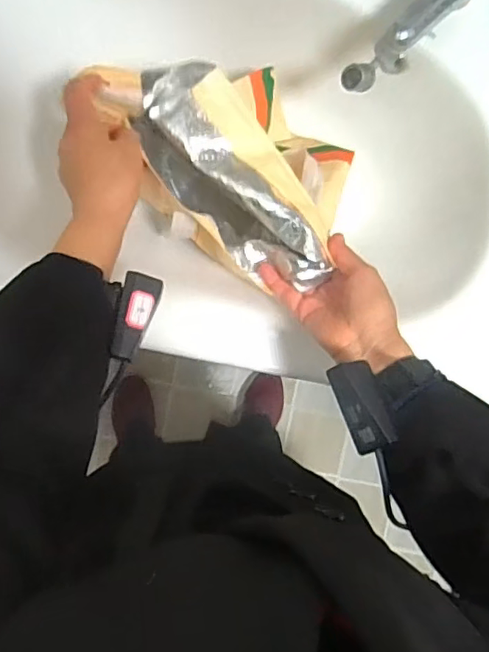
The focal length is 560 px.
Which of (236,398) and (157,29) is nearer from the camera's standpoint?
(157,29)

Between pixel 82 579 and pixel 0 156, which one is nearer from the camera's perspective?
pixel 82 579

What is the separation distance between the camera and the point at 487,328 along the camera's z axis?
0.635m

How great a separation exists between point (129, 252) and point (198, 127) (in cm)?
16.4

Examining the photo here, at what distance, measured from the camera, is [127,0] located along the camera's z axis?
637mm

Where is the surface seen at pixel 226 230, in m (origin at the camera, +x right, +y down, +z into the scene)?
(-0.022, -0.099, 0.594)

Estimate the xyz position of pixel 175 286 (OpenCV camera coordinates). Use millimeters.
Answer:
(-75, -41, 591)

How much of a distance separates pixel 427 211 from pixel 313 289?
234mm

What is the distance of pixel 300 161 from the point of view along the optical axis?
0.614m

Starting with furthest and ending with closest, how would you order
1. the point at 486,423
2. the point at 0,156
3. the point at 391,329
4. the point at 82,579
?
the point at 0,156
the point at 391,329
the point at 486,423
the point at 82,579

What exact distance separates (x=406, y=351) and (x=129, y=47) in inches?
18.71

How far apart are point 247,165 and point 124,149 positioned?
0.128m

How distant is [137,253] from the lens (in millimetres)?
626

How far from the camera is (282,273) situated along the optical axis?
0.564 meters

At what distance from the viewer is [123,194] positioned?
44.1cm

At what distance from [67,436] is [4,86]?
42.0 cm

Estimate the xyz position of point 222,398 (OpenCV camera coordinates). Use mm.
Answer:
(-62, 184, 1403)

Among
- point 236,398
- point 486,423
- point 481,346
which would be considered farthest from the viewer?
point 236,398

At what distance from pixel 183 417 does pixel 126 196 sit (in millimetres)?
990

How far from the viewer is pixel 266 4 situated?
658 millimetres

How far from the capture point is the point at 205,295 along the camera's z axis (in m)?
0.590

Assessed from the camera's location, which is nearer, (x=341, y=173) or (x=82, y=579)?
(x=82, y=579)

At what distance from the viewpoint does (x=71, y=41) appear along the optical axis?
63.2 cm
